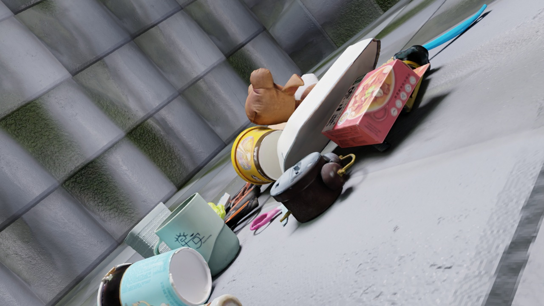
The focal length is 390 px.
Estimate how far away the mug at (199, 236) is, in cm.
58.5
